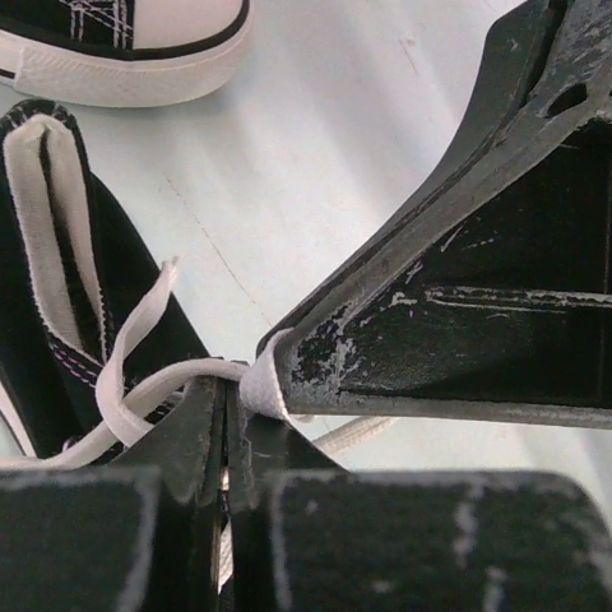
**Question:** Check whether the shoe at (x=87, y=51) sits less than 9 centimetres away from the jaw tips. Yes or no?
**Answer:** no

